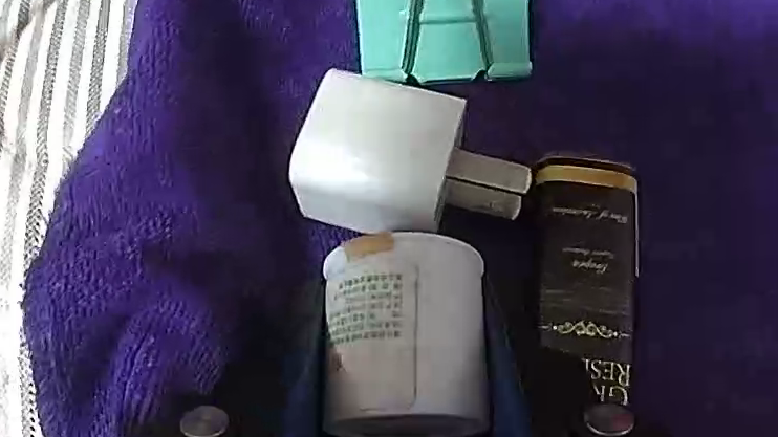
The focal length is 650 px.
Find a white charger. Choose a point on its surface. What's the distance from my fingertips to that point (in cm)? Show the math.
Where the fingertips would meet: pixel (400, 303), depth ≈ 13.1 cm
White charger: pixel (373, 161), depth ≈ 11.6 cm
Ahead = object depth - fingertip depth = 11.6 - 13.1 = -1.5 cm
Right of the fingertips ≈ -0.5 cm
Down from the fingertips ≈ -3.0 cm
Total distance = √(ahead² + right² + down²) = √((-1.5)² + (-0.5)² + (-3.0)²) = 3.4 cm
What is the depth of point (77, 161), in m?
0.112
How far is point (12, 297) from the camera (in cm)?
13.3
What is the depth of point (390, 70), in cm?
15.1
